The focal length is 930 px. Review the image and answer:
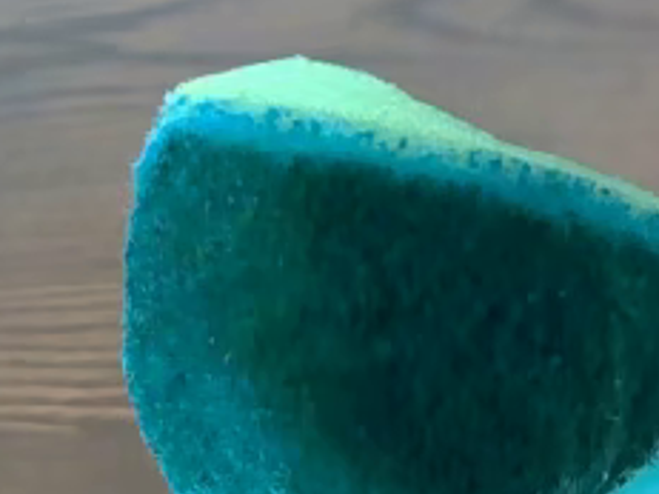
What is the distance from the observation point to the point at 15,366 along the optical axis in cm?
45.4

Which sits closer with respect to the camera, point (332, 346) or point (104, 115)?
point (332, 346)

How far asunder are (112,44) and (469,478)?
0.529 m

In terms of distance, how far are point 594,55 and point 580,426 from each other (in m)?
0.441

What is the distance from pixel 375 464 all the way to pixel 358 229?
0.020 meters

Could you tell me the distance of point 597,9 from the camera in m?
0.502

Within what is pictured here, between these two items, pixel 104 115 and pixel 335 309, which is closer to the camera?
pixel 335 309

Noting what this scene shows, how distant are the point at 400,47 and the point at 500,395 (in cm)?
45.9

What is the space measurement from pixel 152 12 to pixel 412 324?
1.751ft

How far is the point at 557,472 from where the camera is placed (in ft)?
0.253

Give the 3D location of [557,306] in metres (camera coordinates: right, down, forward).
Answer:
(0.019, 0.005, 0.074)

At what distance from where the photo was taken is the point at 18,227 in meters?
0.503

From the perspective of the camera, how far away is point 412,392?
75 millimetres

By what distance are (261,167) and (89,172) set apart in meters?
0.456

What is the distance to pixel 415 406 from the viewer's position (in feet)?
0.247

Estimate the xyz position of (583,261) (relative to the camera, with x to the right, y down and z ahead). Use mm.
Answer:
(21, 1, 73)

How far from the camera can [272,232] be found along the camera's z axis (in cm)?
7.7

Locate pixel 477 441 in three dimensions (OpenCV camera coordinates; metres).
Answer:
(0.012, 0.016, 0.075)

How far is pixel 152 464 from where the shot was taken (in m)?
0.409

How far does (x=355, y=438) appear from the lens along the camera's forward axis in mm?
77
